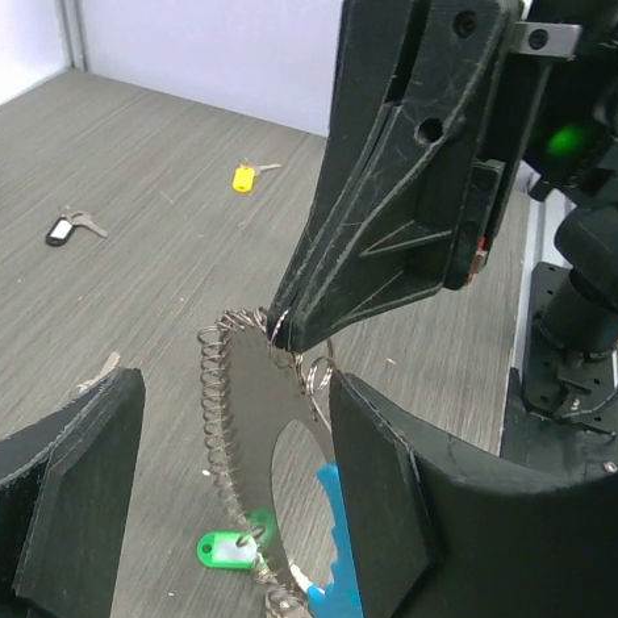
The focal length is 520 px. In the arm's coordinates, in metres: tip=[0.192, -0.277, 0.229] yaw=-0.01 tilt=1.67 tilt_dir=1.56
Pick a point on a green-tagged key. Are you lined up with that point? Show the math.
Green-tagged key: at (217, 551)
Spot straight below the gripper: (225, 610)
Gap right in the picture: about -0.004 m
Gap up in the picture: about 0.032 m
Picture right, in the arm's axes = (cos(yaw), sin(yaw)) = (cos(-0.01), sin(-0.01)) = (1.000, -0.010)
Picture up, in the arm's axes = (-sin(yaw), cos(yaw)) = (0.010, 1.000)
Move = gap right * picture right + gap up * picture up = -0.004 * (1.000, -0.010) + 0.032 * (0.010, 1.000) = (-0.004, 0.032) m
Target = tip + move = (0.192, -0.277) + (-0.004, 0.032) = (0.188, -0.245) m
Length of the move = sqrt((-0.004)^2 + 0.032^2) = 0.032 m
Lined up (within 0.02 m)? 0.032 >= 0.02, so no
